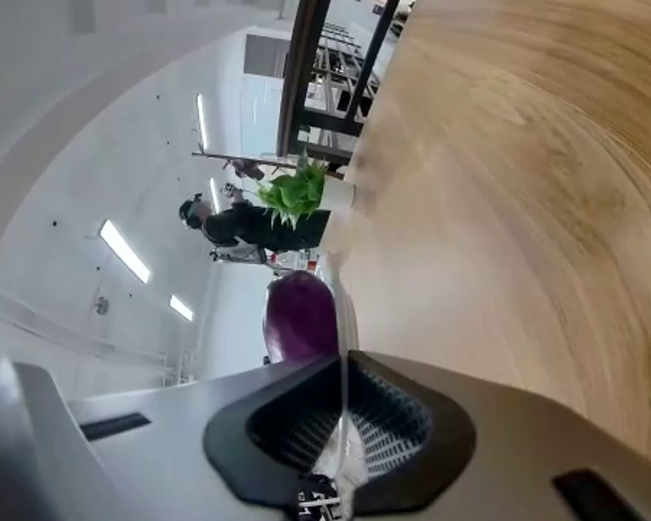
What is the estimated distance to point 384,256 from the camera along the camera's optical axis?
38.2 cm

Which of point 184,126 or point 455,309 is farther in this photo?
point 184,126

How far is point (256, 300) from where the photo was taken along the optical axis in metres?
5.995

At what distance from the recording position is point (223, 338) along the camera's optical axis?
545.4 cm

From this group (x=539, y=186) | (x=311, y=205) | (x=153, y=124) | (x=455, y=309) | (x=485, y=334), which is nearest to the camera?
(x=539, y=186)

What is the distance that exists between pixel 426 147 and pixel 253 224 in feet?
4.626

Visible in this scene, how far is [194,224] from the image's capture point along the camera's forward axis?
1607 millimetres

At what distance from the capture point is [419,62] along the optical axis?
28.3 centimetres

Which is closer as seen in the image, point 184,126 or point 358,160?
point 358,160

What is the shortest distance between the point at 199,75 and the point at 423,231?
18.583 feet

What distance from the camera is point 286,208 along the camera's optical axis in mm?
574

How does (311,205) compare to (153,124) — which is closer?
(311,205)

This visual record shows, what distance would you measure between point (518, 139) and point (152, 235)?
5.056m

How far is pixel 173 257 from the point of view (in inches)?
184.28

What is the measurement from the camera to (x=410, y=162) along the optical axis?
1.038 feet

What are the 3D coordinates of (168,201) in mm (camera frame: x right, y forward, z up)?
(-3440, 4132, 1234)

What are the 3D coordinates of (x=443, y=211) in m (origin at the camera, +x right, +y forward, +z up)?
(0.144, 0.239, 0.059)

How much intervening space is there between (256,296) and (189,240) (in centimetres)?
239.0

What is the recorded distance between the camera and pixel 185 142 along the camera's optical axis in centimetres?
425.4

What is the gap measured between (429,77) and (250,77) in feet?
17.138

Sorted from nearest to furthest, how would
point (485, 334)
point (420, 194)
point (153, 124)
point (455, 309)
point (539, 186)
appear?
point (539, 186) < point (485, 334) < point (455, 309) < point (420, 194) < point (153, 124)

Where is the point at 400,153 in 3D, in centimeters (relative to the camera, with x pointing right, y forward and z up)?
(13.3, 35.0, 19.2)

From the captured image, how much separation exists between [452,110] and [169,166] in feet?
17.610
